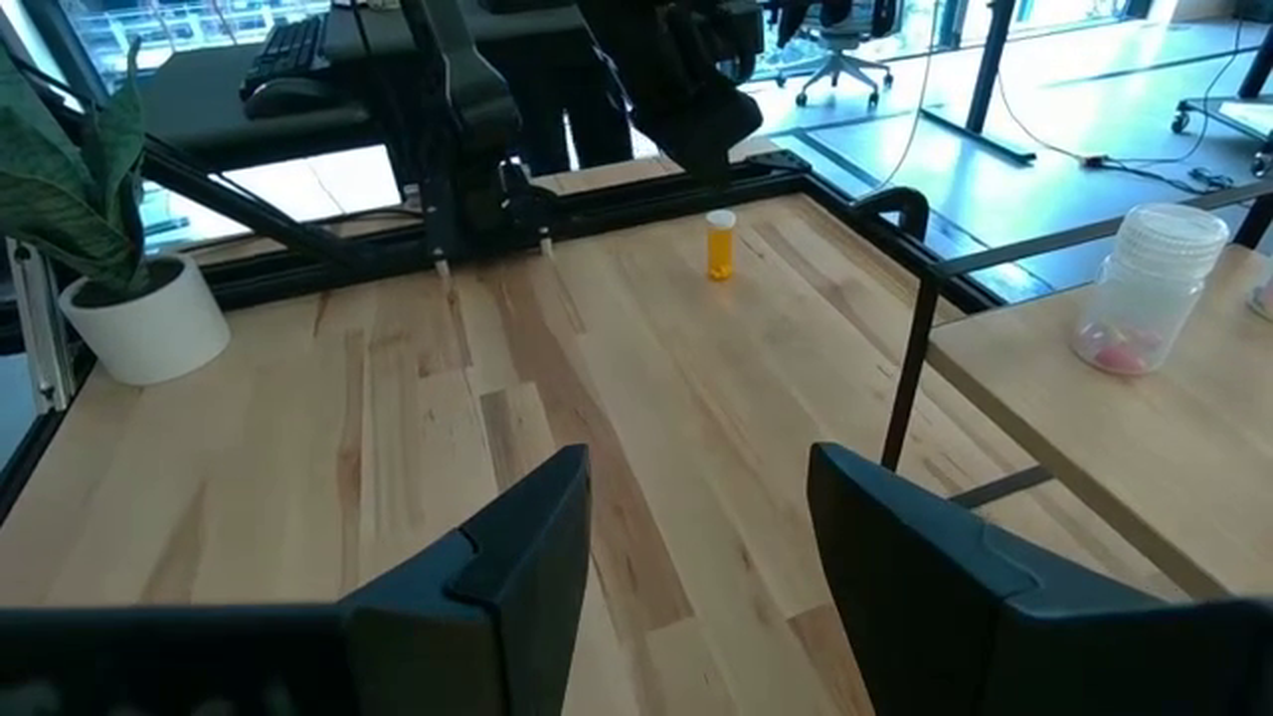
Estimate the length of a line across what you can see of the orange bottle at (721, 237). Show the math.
Physical size ≈ 6.3 cm
Edges: (721, 209), (721, 279)
Apparent size = 279 − 209 = 70 px
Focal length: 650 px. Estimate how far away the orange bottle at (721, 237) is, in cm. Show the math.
Distance from the camera = focal length × physical size / apparent size = 650 × 6.3 / 70 = 58.5 cm
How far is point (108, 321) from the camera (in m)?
0.486
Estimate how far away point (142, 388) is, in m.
0.517
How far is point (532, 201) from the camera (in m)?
0.662
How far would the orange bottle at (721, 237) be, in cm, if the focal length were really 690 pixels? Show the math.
Distance from the camera = focal length × physical size / apparent size = 690 × 6.3 / 70 = 62.1 cm
